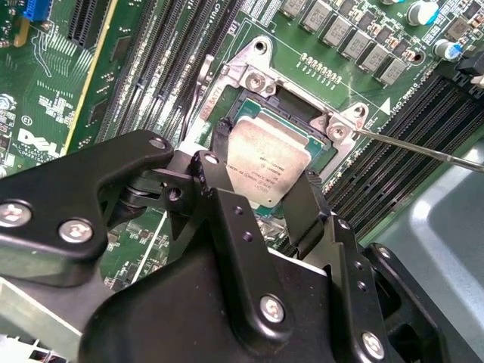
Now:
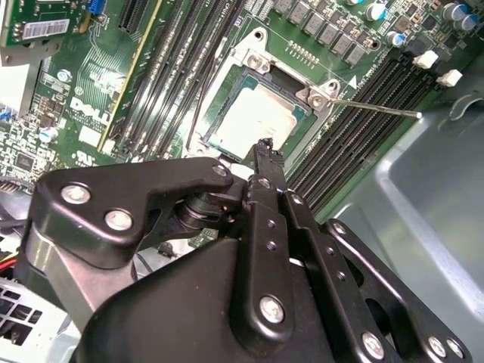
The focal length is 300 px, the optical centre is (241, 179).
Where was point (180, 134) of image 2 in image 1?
hidden
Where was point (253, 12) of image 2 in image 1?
[253, 15]
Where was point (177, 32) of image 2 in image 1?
[150, 43]
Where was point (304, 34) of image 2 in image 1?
[322, 44]
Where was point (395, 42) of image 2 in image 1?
[448, 55]
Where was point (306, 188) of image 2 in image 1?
hidden
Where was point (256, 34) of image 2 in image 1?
[257, 45]
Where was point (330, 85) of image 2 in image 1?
[356, 110]
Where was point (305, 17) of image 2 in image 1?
[324, 21]
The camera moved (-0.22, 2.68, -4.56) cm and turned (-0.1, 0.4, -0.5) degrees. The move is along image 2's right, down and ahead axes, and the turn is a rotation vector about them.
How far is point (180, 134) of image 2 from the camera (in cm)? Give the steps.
Same point in image 1: hidden, so can't triangulate
Depth ≈ 20.5 cm
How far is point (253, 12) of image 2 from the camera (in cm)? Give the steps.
Same point in image 1: (253, 15)
Lens distortion: small
Corrected for the turn = (253, 15) rotated by (0.1, -0.4, 0.5) degrees = (252, 14)
Parallax in y = 14 - 12 = 2 px, too small to triangulate
Depth ≈ 16.8 cm
